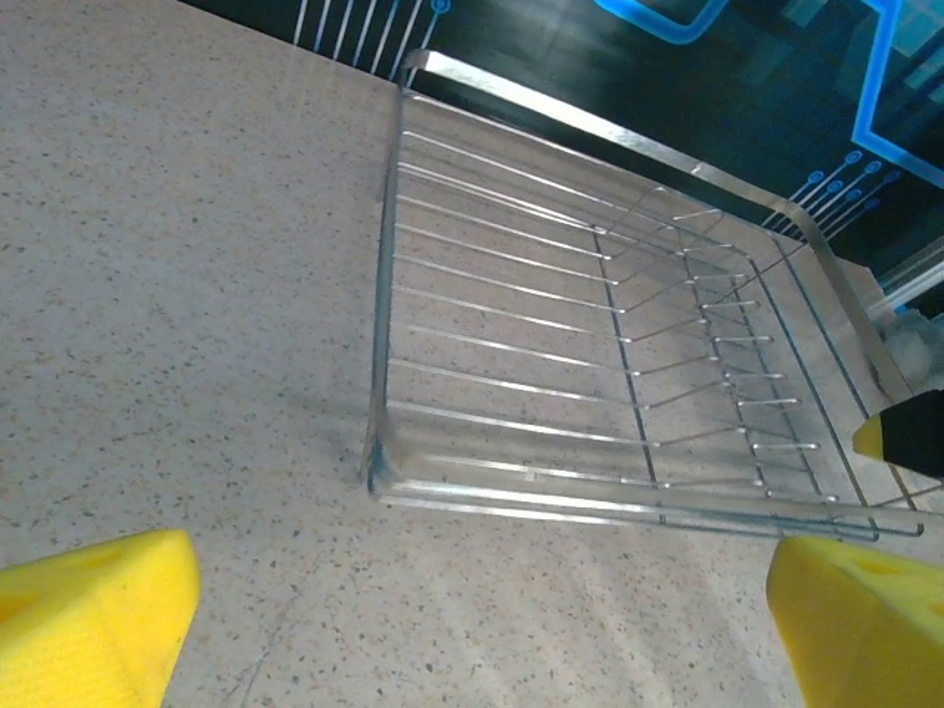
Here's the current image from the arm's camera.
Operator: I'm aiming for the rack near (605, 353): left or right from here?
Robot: right
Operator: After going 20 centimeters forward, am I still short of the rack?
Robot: yes
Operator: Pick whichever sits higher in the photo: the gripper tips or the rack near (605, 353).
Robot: the rack near (605, 353)
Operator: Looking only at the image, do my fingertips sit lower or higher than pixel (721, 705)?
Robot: higher
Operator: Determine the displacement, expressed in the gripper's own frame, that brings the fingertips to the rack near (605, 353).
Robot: right by 10.4 centimeters, down by 14.7 centimeters, forward by 36.5 centimeters
